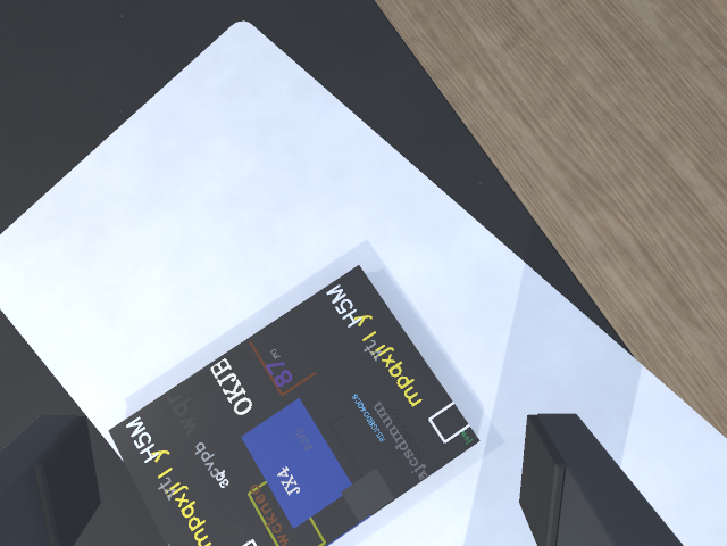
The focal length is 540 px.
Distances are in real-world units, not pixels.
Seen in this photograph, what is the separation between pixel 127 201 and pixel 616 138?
4.257 feet

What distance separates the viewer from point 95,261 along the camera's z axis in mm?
416

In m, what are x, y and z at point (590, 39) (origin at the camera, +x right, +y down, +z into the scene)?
(0.598, -0.617, 1.453)

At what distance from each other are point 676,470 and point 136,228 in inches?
16.53

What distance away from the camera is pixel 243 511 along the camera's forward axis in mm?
354

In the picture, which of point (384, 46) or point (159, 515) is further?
point (384, 46)

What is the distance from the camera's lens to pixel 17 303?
0.41m

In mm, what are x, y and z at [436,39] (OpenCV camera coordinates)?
(198, -635, 1480)

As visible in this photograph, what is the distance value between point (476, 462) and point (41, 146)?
0.42 m

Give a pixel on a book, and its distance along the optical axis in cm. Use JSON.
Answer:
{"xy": [294, 429], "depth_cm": 36.4}

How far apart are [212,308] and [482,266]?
0.20 meters

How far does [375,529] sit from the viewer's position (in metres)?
0.36

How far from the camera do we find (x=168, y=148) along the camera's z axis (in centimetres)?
43.4

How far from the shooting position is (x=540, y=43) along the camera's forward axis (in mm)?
1459

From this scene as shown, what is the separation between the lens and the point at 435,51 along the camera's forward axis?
147.2cm

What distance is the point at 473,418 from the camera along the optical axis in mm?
374
